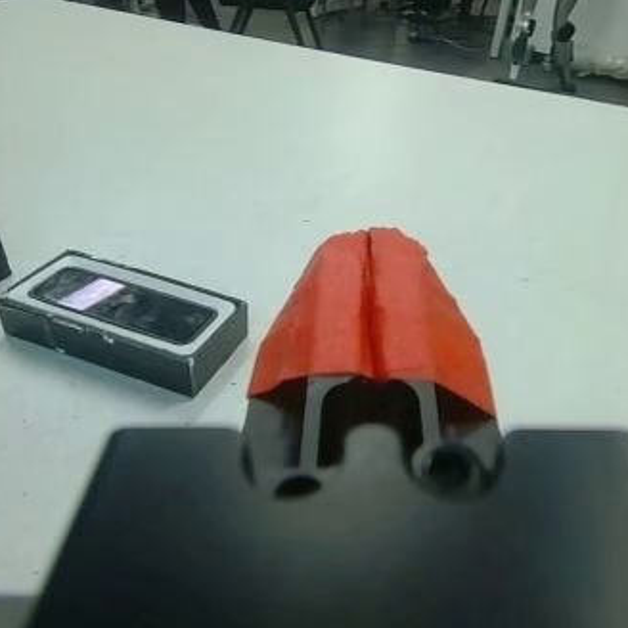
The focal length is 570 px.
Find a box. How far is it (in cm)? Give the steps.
Position in the image: (156, 328)
Opposite edges: (19, 283), (230, 353)
Apparent size = √((230 − 19)² + (353 − 283)²) = 222 px
Real size ≈ 10.5 cm
Distance = focal length × real size ÷ apparent size = 570 × 10.5 ÷ 222 = 27.0 cm
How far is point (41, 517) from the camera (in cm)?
20.0
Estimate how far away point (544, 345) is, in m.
0.296
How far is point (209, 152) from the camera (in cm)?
45.4
